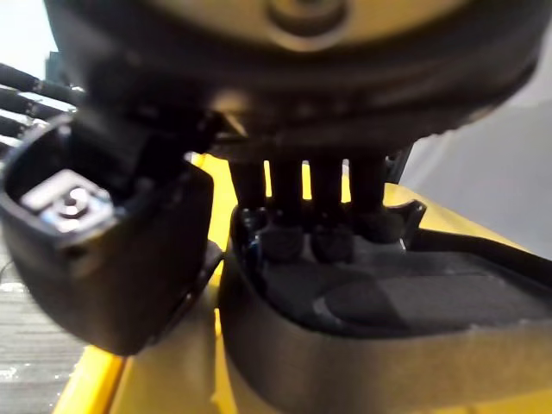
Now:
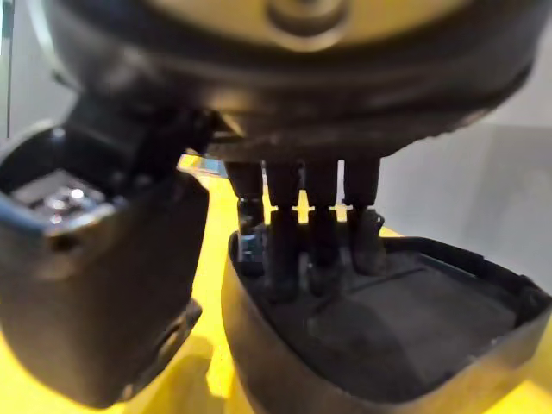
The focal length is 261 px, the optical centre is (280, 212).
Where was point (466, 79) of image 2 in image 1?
on the gripper
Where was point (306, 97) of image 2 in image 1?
on the gripper
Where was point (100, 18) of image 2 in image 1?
on the gripper
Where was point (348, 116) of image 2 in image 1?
on the gripper
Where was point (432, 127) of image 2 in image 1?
on the gripper
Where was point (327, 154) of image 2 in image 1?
on the gripper
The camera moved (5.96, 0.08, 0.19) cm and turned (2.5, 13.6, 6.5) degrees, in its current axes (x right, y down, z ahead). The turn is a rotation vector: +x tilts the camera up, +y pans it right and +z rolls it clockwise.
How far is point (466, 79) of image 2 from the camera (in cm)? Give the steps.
In image 1: it moves with the camera, so can't triangulate
Depth: about 4.9 cm
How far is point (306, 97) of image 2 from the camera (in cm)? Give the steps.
In image 1: it moves with the camera, so can't triangulate
Depth: about 5.2 cm
